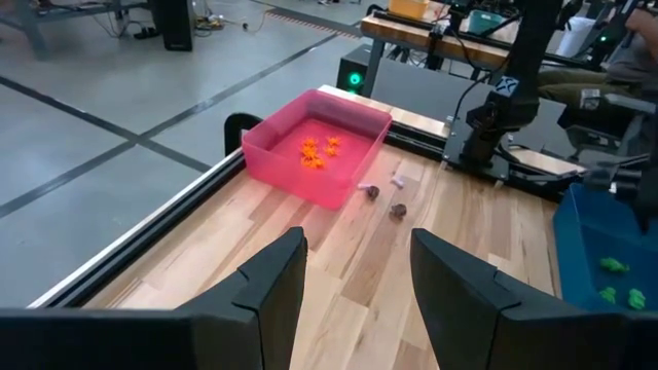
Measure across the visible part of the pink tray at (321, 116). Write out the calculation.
Physical size ≈ 19.9 cm
Edges: (263, 121), (368, 165)
Size in pixels = sqrt((368 - 263)^2 + (165 - 121)^2) = 114 px
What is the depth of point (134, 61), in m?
2.926
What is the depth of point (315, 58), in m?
3.608
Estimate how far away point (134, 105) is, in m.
2.355
